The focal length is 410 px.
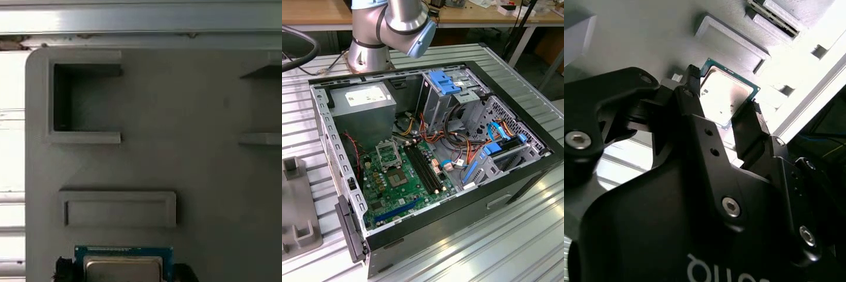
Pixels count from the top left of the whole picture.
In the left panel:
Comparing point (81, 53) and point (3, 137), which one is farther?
point (3, 137)

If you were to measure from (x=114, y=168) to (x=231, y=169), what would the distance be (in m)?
0.059

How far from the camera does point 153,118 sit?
8.22 inches

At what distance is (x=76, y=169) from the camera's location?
0.206 meters

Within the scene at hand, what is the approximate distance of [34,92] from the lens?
20.4cm

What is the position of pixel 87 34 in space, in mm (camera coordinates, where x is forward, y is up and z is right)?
(213, 56, -29)

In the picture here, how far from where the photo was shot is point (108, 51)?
17.1 centimetres

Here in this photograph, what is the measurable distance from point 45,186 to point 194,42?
0.354 ft

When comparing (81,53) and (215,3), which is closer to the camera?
(81,53)

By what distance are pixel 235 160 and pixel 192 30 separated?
71 millimetres

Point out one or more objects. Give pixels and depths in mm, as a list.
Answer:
- grey moulded tray (221, 194): 213 mm

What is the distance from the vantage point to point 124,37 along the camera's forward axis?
0.706 feet

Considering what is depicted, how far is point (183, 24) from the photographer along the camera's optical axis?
0.217m

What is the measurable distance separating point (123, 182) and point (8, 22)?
0.336 ft

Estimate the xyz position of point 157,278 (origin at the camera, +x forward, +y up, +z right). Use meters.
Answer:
(0.155, -0.052, 0.006)

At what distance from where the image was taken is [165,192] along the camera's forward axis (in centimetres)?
19.9

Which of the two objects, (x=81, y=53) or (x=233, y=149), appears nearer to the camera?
(x=81, y=53)

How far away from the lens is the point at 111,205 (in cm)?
19.9
